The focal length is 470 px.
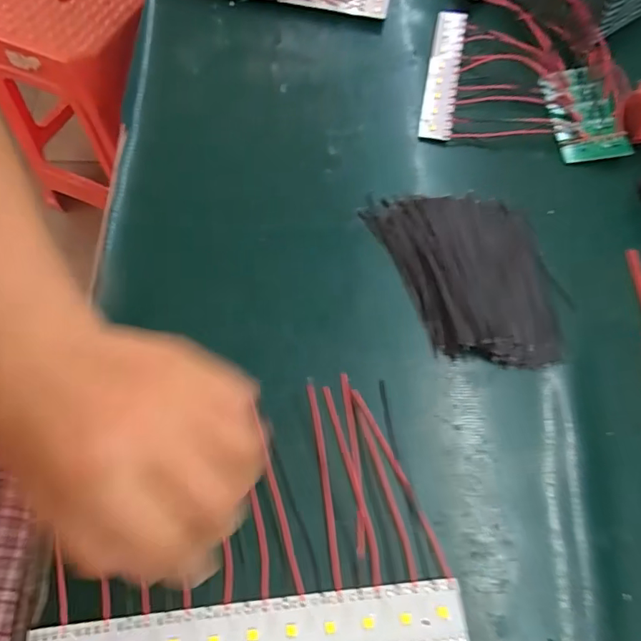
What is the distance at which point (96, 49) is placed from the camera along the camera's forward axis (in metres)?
0.868

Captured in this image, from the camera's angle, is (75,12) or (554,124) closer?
(554,124)

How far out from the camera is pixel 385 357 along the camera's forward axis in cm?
29.6

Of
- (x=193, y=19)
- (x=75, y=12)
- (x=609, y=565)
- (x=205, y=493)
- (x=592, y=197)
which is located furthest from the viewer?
(x=75, y=12)

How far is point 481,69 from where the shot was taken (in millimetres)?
402

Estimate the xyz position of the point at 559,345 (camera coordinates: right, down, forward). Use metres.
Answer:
(0.153, 0.016, 0.302)

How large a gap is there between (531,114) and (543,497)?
295mm

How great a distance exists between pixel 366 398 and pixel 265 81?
11.07 inches

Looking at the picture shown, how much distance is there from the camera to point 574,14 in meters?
0.416

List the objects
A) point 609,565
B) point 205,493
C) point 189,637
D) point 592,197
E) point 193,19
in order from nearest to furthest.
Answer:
point 205,493 < point 189,637 < point 609,565 < point 592,197 < point 193,19

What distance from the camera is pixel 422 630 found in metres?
0.234

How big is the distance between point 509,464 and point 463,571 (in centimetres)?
6.5

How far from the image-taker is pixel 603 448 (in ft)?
0.916

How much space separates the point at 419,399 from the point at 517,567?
102 mm

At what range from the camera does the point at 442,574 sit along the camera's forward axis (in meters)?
0.246

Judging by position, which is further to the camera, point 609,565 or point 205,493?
point 609,565

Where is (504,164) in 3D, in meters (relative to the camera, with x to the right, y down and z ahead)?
(0.143, -0.120, 0.366)

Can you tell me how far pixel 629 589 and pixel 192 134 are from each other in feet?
1.361

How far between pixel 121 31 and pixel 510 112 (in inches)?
31.74

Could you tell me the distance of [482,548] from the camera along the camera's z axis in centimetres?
25.4

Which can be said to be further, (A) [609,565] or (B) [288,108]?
(B) [288,108]

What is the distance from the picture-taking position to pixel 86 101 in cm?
90.3

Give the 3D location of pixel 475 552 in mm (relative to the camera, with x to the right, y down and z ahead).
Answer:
(84, 126, 254)
